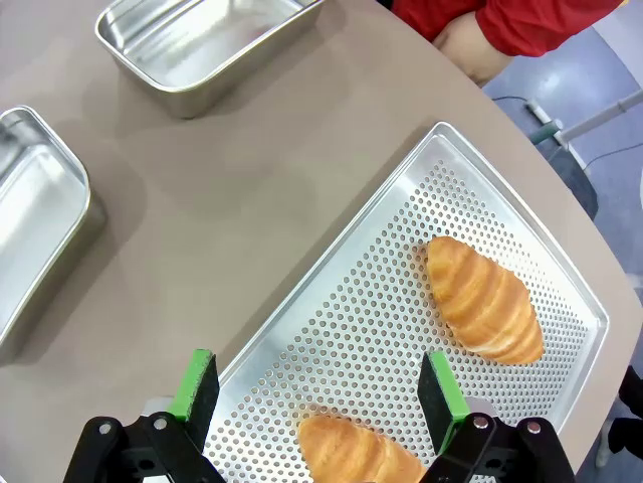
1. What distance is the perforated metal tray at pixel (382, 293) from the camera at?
~276 mm
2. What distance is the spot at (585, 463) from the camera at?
~1334 mm
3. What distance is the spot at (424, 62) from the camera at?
~324 mm
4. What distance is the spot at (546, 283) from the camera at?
~315 mm
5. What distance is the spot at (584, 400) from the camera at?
~309 mm
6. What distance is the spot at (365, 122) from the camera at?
~297 mm
